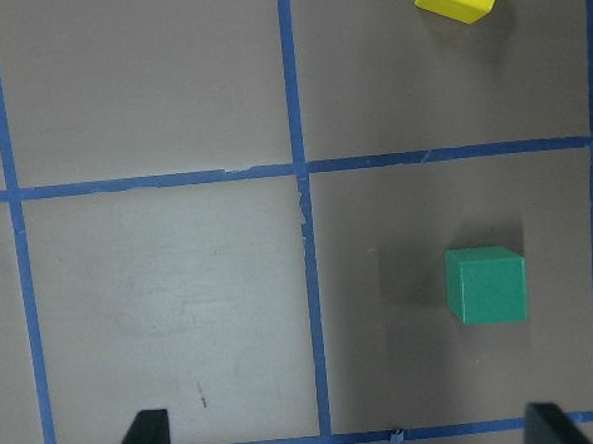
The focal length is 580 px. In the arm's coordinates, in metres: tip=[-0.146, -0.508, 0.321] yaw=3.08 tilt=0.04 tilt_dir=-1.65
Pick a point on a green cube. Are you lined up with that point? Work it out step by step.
Green cube: pixel (485, 277)
Going straight down, the gripper lands at: (315, 249)
Gap right in the picture ≈ 0.127 m
Gap up in the picture ≈ -0.016 m
Picture right, in the arm's axes = (cos(yaw), sin(yaw)) = (cos(3.08), sin(3.08)) = (-0.998, 0.062)
Picture up, in the arm's axes = (-sin(yaw), cos(yaw)) = (-0.062, -0.998)
Move = gap right · picture right + gap up · picture up = 0.127 · (-0.998, 0.062) + (-0.016) · (-0.062, -0.998) = (-0.126, 0.024) m
Goal = tip + move = (-0.146, -0.508) + (-0.126, 0.024) = (-0.272, -0.484) m
Length of the move = √((-0.126)² + 0.024²) = 0.128 m
Lined up (within 0.02 m)? 0.128 ≥ 0.02, so no
